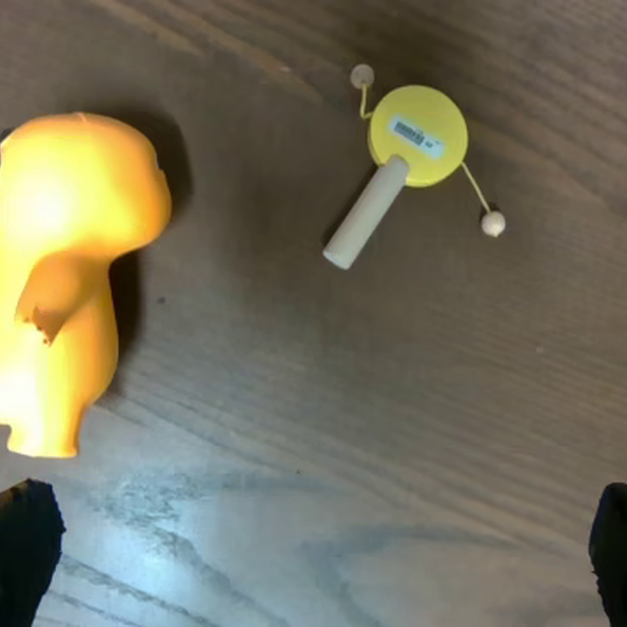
Operator: How far ahead along the tool axis is the barcode label at (404, 129) from the TCP? Give it in cm.
Robot: roughly 21.8 cm
Operator: How far ahead along the tool axis is the yellow dinosaur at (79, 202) from the TCP? Give it in cm.
Robot: roughly 14.0 cm
Operator: Is the barcode label at (404, 129) to the gripper's left or to its right?
Robot: right
Operator: Do you need to move left to be aligned with the yellow dinosaur?
Robot: yes
Operator: In the wrist camera image, does the gripper need to move up or down to point straight at the barcode label at (404, 129)?
Robot: up
